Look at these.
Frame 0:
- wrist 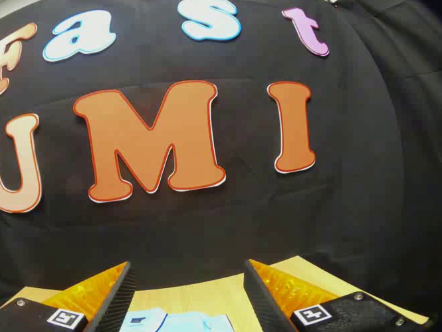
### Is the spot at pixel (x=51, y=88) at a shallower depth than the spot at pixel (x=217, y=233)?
yep

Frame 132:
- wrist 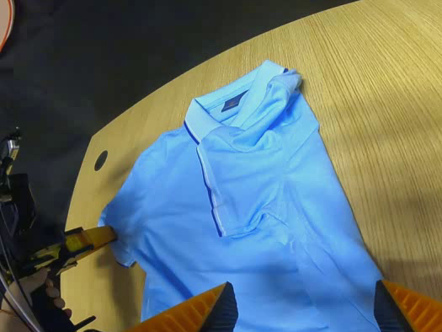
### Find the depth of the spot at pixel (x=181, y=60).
21 in

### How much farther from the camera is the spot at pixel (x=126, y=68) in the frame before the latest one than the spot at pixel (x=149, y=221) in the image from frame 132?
5 in

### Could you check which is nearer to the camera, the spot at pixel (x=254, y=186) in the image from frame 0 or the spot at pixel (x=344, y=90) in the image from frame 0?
the spot at pixel (x=254, y=186) in the image from frame 0

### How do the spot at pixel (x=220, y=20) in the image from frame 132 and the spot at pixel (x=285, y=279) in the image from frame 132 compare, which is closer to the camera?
the spot at pixel (x=285, y=279) in the image from frame 132

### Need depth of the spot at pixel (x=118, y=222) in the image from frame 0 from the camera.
20 in

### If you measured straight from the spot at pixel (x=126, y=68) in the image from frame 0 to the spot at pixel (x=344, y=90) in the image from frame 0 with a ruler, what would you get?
33 in

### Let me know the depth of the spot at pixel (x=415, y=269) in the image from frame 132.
6 in

